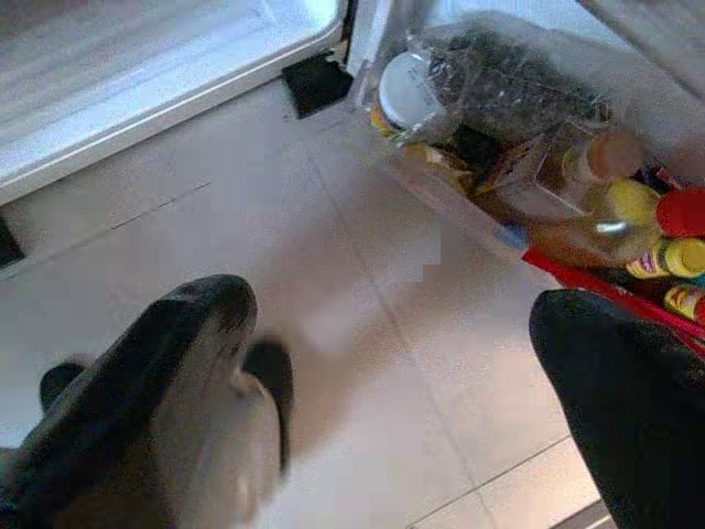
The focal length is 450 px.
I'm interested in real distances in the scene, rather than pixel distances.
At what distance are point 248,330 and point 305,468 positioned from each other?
607 mm

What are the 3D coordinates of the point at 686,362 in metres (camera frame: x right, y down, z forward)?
(0.050, 0.015, 0.066)

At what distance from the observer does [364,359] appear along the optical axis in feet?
2.171

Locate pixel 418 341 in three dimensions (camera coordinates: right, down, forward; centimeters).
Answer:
(9.8, 12.2, 66.7)

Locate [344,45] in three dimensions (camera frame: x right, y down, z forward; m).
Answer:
(-0.012, -0.311, 0.647)

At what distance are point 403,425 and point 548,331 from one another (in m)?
0.610

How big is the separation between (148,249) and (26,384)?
24.7 cm

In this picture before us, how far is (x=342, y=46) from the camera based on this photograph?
0.649m

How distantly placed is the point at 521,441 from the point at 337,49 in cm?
64.2

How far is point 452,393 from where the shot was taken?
0.664 m

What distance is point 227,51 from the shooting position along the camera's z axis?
2.057 feet

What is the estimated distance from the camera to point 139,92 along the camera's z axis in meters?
0.616

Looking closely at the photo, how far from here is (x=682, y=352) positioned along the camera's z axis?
69 millimetres

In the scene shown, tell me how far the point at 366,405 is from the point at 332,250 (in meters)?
0.233

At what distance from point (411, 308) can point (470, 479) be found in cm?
26.9

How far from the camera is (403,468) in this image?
656 millimetres

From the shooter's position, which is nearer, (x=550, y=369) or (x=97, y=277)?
(x=550, y=369)

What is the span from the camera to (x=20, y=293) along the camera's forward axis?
2.030 feet

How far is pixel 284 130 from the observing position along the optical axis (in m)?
0.661

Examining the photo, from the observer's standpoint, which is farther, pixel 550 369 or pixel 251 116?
pixel 251 116

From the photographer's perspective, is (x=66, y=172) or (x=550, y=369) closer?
(x=550, y=369)
